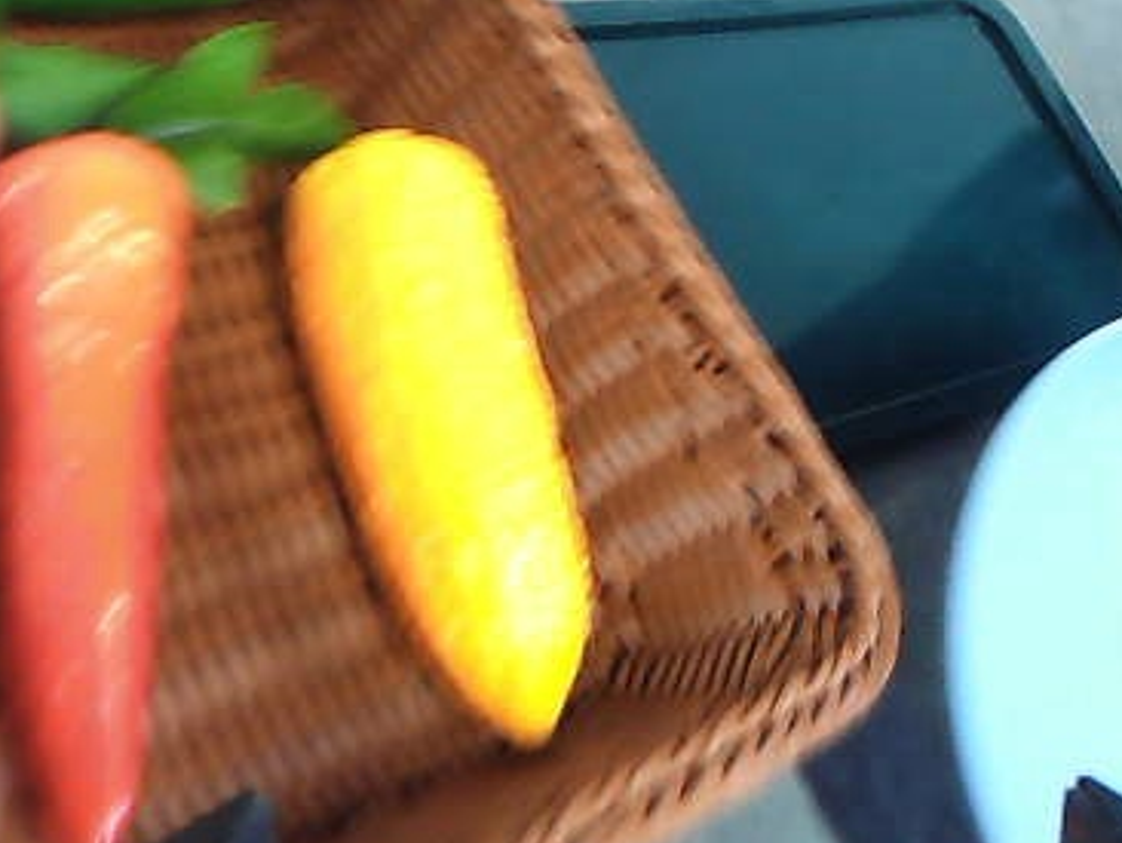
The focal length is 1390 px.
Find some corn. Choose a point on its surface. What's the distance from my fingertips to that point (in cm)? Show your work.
Where the fingertips would meet: pixel (684, 823), depth: about 12.3 cm
Corn: pixel (436, 461), depth: about 28.4 cm
Ahead = object depth - fingertip depth = 28.4 - 12.3 = 16.1 cm
Right of the fingertips: about -4.9 cm
Down from the fingertips: about -3.5 cm
Distance = sqrt(ahead^2 + right^2 + down^2) = sqrt(16.1^2 + (-4.9)^2 + (-3.5)^2) = 17.2 cm
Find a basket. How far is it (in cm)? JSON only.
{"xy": [725, 519], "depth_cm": 32.2}
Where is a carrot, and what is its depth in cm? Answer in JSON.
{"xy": [78, 488], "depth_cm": 26.0}
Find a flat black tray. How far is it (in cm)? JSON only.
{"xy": [881, 200], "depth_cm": 46.8}
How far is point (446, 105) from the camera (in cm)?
35.4
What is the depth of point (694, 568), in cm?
32.7
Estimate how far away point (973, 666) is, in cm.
32.7
